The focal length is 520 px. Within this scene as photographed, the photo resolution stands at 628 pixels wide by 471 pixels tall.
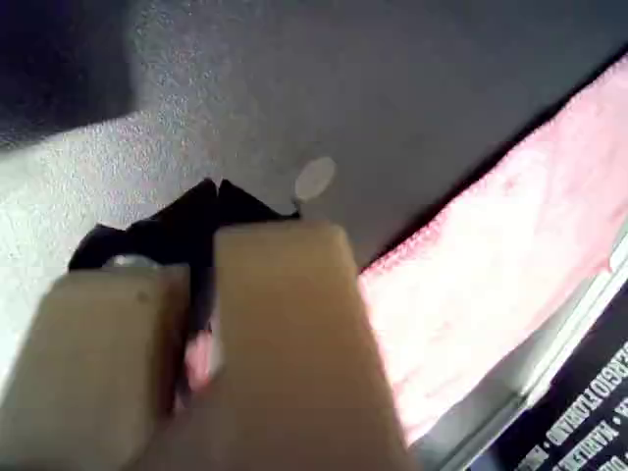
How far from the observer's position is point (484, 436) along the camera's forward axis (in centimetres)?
72.9

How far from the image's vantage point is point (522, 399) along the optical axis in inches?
29.92
